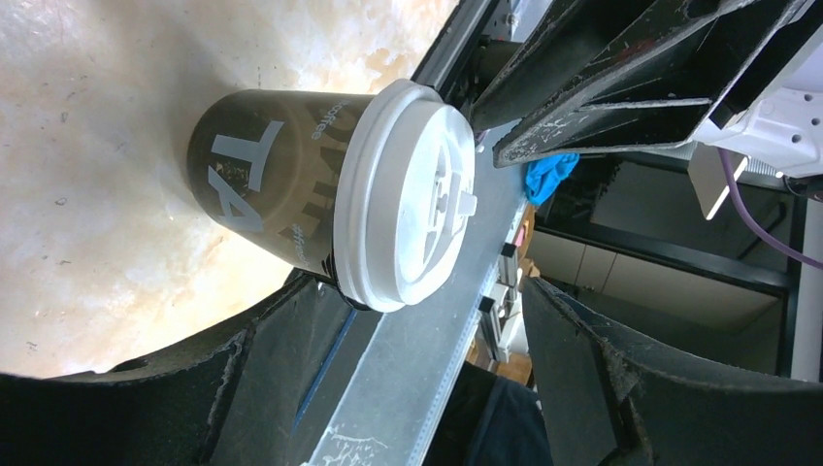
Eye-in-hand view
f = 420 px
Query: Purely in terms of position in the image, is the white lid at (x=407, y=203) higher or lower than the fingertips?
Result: The white lid at (x=407, y=203) is higher in the image.
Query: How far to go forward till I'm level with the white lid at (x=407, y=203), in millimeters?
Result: Around 11 mm to go.
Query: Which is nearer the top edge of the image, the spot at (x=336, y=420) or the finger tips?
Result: The finger tips are nearer the top of the image than the spot at (x=336, y=420).
